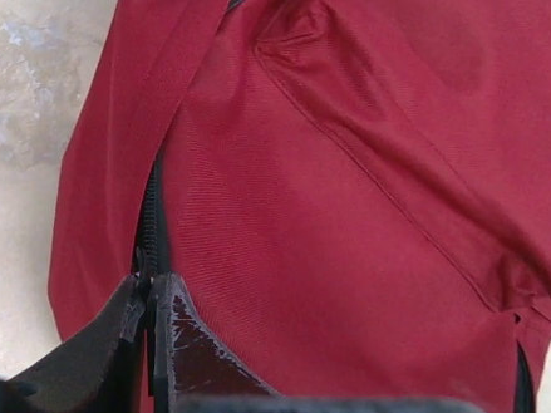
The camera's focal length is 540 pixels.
Query: Quick one: how much further out is the point at column 478, row 215 than the point at column 10, row 99 (centimeters)? A rough figure will do. Answer in a sentence.
Result: It's 4 cm farther away.
Query: From the viewpoint of this shot, is the point at column 18, row 127 under 10 cm away?
Result: No.
Query: Which is nearer to the camera, would you say: the point at column 128, row 117 or the point at column 244, row 99? Tell me briefly.
Result: Looks like the point at column 128, row 117.
